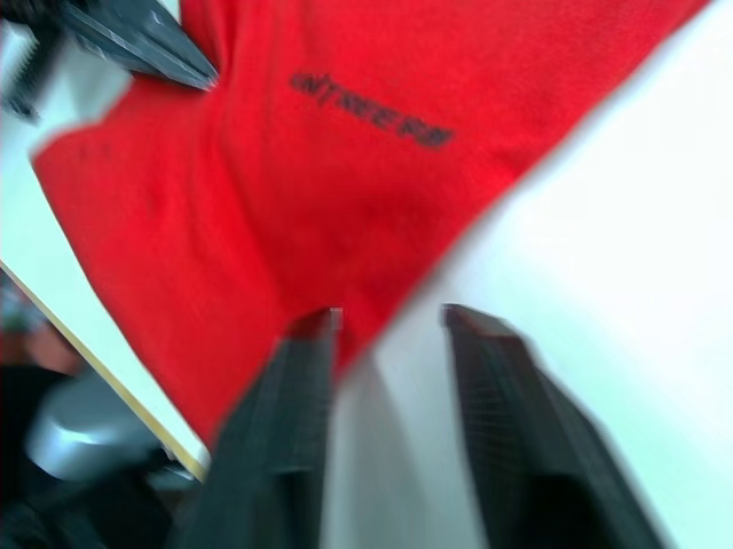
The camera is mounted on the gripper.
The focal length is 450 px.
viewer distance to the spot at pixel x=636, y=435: 8.9 centimeters
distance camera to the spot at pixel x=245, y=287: 13.5 centimeters
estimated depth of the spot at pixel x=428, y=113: 11.4 centimeters
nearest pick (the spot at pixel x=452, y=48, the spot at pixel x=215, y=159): the spot at pixel x=452, y=48
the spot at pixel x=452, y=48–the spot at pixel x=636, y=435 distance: 10.0 centimeters
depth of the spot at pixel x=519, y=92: 10.6 centimeters
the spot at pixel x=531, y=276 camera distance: 10.5 centimeters
